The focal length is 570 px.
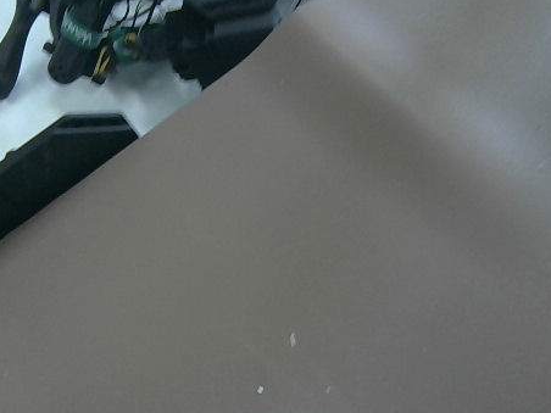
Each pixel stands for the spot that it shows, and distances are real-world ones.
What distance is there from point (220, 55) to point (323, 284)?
0.725ft

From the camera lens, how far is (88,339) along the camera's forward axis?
1.274 feet

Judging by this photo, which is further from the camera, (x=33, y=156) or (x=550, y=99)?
(x=33, y=156)

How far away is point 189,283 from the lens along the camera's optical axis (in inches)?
15.32

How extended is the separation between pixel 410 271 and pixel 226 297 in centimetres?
12.1

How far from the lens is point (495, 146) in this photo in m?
0.38

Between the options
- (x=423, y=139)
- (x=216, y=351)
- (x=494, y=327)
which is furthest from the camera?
(x=423, y=139)

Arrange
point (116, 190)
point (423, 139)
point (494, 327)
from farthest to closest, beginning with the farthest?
point (116, 190) → point (423, 139) → point (494, 327)

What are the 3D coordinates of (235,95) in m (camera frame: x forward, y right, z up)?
(0.443, -0.031, 0.087)

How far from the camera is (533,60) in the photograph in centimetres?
40.2

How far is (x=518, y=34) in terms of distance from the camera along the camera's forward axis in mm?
412

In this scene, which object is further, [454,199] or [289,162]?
[289,162]

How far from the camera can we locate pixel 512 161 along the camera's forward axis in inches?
14.78

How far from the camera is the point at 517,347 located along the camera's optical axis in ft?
1.08

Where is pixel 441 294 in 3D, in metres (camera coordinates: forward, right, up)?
(0.351, 0.102, -0.054)

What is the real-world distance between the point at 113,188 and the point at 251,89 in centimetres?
13.1

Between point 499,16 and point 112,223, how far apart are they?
12.72 inches

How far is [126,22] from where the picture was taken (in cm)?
55.6

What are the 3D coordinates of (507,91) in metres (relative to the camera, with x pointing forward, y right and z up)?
(0.396, 0.159, 0.079)

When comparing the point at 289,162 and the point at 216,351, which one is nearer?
the point at 216,351

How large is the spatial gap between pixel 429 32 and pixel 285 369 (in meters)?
0.27

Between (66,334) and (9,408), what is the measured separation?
0.201 ft

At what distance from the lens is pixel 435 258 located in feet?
1.18
